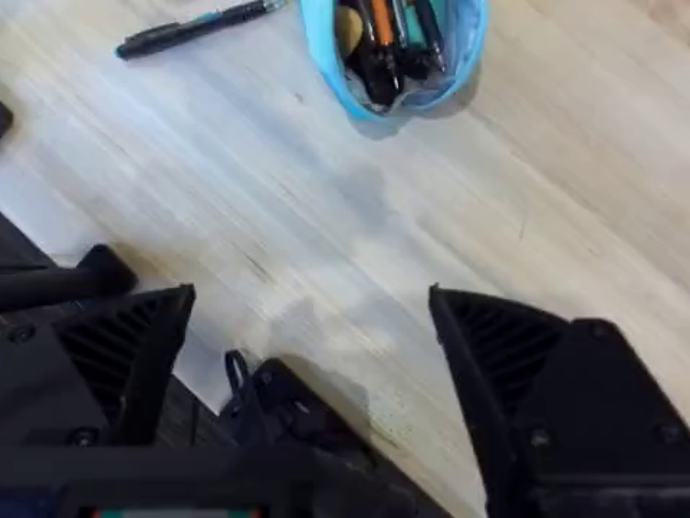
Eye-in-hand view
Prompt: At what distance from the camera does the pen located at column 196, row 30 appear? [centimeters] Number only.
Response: 41.4

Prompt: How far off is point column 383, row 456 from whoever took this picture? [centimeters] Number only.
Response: 41.9

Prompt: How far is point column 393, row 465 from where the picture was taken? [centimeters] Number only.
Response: 41.9

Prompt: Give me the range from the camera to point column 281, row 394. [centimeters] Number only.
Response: 41.0

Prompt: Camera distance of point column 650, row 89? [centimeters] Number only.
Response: 40.7

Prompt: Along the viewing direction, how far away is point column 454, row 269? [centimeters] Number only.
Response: 41.5

